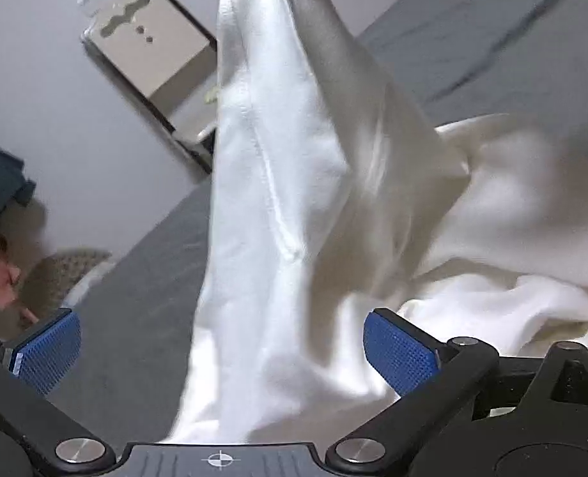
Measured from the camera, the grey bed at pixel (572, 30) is 0.422 m away.
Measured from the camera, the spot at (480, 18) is 0.571 m away.
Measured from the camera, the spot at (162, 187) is 1.805 m away.
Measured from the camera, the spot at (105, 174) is 1.703 m away.
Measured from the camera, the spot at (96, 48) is 1.544 m away.
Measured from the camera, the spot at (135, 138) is 1.722 m away.
